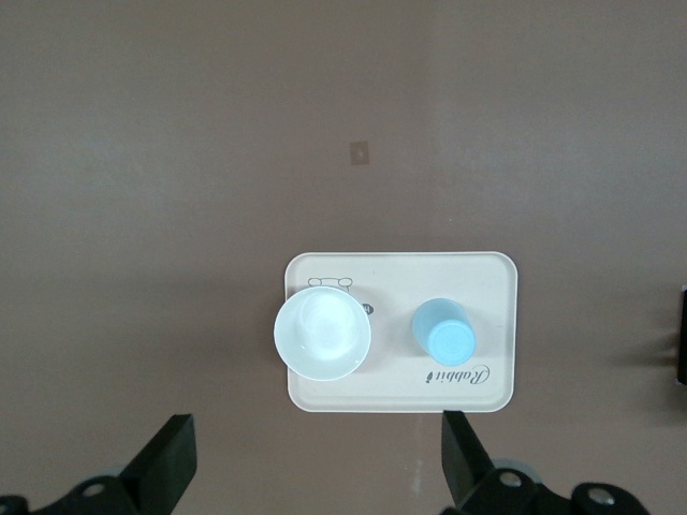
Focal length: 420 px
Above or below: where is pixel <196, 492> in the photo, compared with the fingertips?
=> Below.
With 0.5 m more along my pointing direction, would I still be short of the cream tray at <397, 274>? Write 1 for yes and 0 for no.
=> 0
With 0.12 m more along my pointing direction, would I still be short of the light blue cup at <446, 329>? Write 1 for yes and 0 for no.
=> 1
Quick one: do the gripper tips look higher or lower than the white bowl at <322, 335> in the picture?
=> Lower.
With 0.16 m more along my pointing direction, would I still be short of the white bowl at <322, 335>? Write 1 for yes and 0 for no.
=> 1
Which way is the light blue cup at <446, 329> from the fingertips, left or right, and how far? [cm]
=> Right 12.3 cm.
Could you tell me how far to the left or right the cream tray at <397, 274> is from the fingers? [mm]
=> Right 77 mm.
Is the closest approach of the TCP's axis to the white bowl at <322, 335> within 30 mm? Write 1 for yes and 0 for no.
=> 0
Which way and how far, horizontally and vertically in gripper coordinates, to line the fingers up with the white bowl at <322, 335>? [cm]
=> Left 2.3 cm and down 6.8 cm.
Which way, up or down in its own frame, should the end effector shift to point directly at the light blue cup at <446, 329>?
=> Down.
